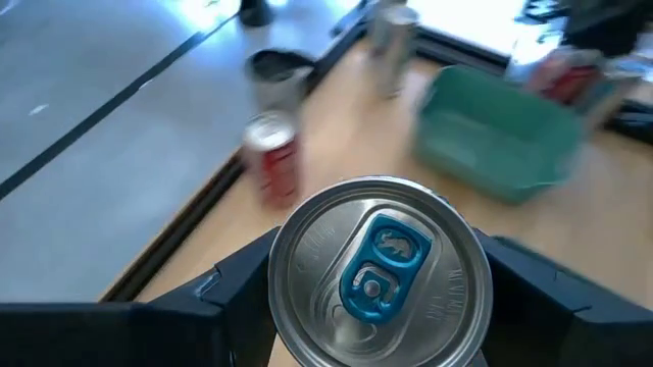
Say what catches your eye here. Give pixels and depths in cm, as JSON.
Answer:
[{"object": "can", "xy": [380, 275], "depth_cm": 7.4}]

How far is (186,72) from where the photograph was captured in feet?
5.964

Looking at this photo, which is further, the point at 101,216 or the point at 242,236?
the point at 101,216

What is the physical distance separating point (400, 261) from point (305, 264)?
0.073 ft

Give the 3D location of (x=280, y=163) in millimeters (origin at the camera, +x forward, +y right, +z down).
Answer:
(349, -52, -24)

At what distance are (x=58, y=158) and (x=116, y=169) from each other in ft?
0.938

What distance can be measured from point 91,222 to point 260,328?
5.129 feet

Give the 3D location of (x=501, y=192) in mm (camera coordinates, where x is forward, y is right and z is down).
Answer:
(432, 226, 7)

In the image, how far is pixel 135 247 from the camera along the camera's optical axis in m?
1.273

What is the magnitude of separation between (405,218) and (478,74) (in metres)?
0.476

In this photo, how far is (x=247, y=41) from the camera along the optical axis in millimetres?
1983

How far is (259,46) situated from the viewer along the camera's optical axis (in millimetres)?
1960

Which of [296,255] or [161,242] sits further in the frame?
[161,242]

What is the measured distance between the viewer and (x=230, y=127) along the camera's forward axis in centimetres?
161.5

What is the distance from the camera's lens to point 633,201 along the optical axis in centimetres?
46.7

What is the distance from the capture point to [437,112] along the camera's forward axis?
0.532 meters

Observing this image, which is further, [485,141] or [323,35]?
[323,35]

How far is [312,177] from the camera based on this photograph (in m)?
0.465
